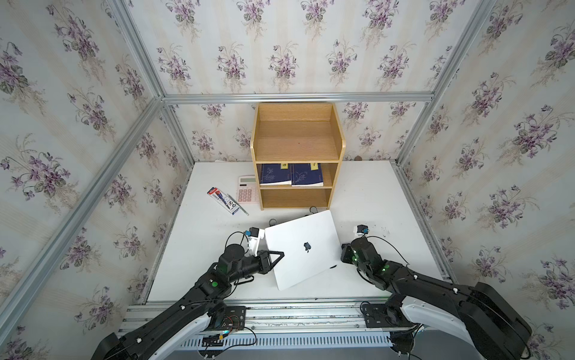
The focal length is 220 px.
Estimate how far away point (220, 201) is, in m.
1.043
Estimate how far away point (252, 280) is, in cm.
70.6
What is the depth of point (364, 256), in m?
0.675
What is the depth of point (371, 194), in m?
1.090
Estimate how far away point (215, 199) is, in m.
1.054
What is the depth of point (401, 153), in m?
1.227
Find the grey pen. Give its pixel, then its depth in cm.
(229, 196), 107.5 cm
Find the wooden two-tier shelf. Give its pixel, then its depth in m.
(297, 153), 0.802 m
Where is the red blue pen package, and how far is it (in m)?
(228, 204), 1.030 m
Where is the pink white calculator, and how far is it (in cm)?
(247, 189), 108.1 cm
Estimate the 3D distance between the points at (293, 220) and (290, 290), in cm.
25.8
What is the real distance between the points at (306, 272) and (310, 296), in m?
0.083
